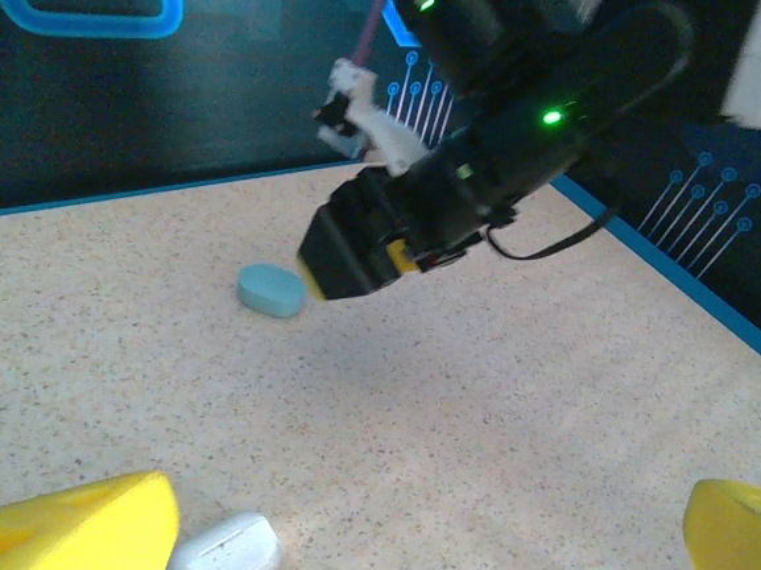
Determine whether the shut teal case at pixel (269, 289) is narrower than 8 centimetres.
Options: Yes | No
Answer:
Yes
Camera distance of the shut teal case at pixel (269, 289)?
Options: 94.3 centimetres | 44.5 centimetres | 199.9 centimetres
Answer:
44.5 centimetres
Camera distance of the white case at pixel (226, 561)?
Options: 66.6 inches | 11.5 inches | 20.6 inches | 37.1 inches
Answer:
11.5 inches
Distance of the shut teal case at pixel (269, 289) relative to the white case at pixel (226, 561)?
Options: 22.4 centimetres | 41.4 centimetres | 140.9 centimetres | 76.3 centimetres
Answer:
22.4 centimetres
